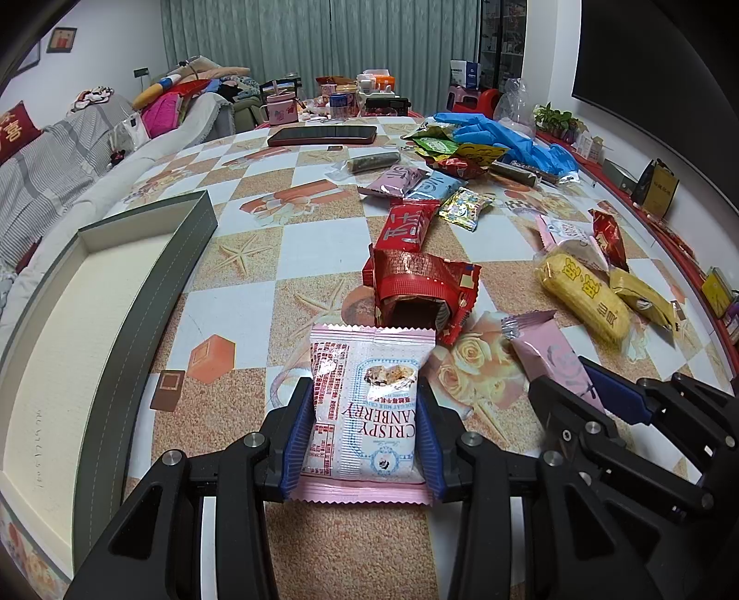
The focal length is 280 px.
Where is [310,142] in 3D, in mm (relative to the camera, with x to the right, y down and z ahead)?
(-75, -248, 349)

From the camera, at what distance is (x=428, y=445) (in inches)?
3.25

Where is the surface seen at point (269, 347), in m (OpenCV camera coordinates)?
(-0.048, 0.017, 0.142)

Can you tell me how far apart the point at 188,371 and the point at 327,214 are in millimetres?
157

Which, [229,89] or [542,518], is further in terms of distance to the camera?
[229,89]

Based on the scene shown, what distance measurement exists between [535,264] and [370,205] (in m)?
0.14

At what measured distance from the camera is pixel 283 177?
0.27m

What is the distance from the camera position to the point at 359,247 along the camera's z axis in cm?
19.2

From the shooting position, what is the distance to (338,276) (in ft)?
0.57

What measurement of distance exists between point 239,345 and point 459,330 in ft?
0.38

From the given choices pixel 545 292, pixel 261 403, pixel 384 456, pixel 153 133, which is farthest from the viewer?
pixel 153 133

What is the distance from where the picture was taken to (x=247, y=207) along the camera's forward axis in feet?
0.77

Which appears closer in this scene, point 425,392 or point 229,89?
point 425,392

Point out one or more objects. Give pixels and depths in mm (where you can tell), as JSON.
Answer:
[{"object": "grey-walled box", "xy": [139, 294], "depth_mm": 121}, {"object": "pink cranberry crisp packet", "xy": [365, 406], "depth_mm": 102}, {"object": "gray tray", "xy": [93, 323]}, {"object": "phone", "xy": [323, 135], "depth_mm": 355}, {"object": "tiled bench", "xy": [286, 248], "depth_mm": 193}]

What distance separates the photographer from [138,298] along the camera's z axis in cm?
12.0

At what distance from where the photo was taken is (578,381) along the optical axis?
105mm

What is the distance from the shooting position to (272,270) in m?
0.18

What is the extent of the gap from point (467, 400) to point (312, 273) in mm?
117
